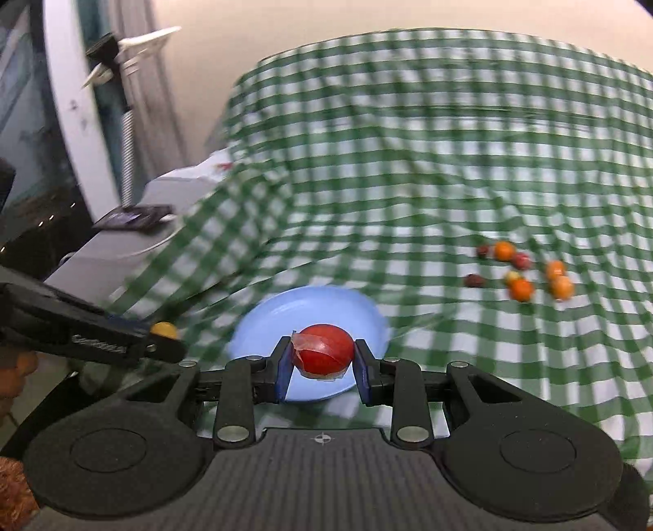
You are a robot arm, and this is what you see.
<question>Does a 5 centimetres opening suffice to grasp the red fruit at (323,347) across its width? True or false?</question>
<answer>True</answer>
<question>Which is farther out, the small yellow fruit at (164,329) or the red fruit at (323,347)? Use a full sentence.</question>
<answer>Out of the small yellow fruit at (164,329) and the red fruit at (323,347), the one further from the camera is the small yellow fruit.</answer>
